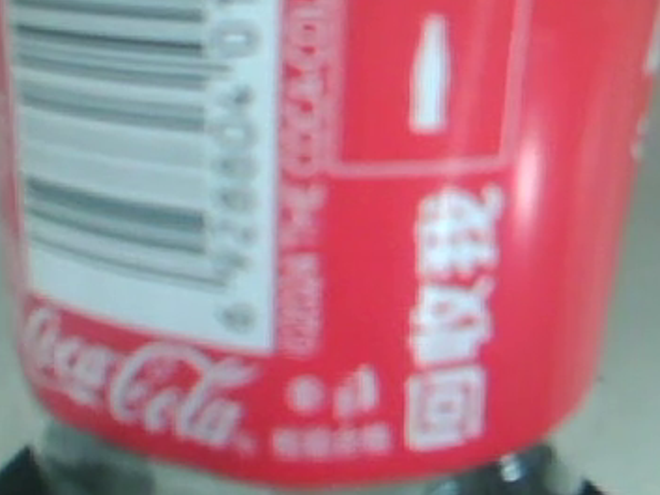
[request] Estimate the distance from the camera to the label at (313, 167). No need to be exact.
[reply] roughly 65 millimeters
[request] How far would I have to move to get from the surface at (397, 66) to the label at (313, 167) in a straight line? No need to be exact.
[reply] roughly 9 millimeters
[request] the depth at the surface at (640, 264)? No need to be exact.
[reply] roughly 125 millimeters
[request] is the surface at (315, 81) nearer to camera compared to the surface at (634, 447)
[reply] yes
